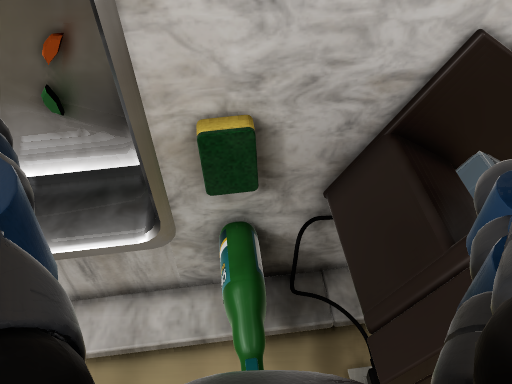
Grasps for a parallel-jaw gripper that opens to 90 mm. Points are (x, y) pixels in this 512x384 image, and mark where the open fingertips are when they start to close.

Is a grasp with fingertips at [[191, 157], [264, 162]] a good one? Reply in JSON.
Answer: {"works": true}

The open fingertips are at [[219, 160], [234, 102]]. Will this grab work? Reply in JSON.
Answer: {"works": false, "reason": "finger_hits_object"}

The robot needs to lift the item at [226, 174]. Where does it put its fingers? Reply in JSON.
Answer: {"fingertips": [[191, 155], [264, 147]]}

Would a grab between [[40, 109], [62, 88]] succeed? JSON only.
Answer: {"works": true}

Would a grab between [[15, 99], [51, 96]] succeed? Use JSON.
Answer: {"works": false, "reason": "finger_hits_object"}

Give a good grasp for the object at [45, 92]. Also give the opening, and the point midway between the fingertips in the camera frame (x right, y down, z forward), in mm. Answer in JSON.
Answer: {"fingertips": [[39, 101], [66, 98]], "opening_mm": 40, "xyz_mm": [-306, -139, 676]}

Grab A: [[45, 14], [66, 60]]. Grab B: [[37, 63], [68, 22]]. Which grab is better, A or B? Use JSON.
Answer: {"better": "B", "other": "slips"}

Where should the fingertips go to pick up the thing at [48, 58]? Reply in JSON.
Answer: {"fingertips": [[37, 35], [67, 52]]}

